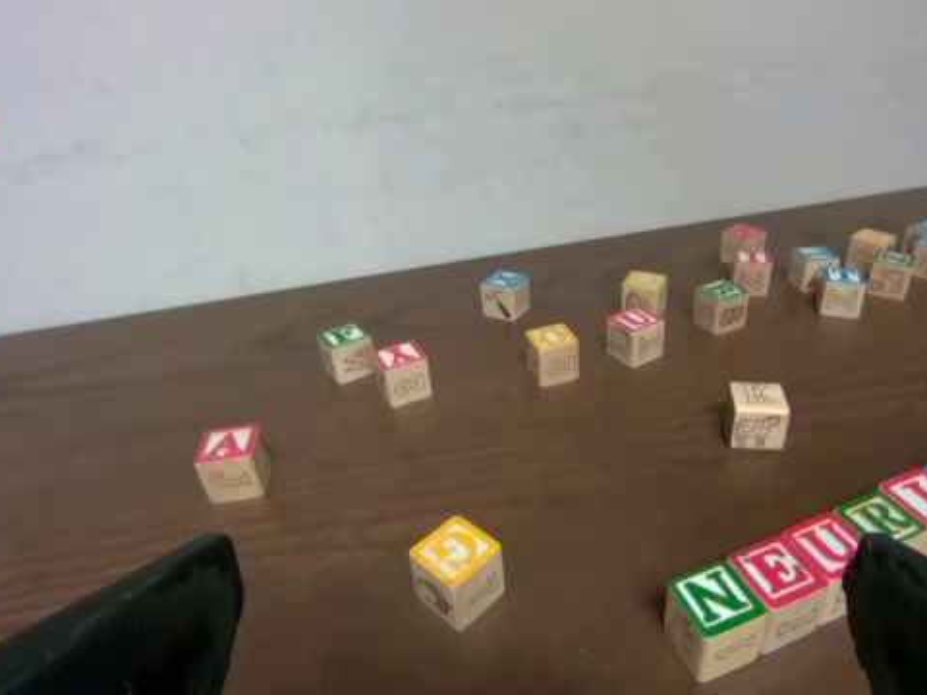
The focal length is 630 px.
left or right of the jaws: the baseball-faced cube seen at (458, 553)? Left.
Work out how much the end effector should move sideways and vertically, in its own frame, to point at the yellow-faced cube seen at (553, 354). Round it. Right 1 centimeter; down 12 centimeters.
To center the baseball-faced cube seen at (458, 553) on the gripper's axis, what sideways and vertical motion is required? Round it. Left 3 centimeters; down 13 centimeters.
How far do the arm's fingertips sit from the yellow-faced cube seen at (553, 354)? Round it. 33 centimeters.
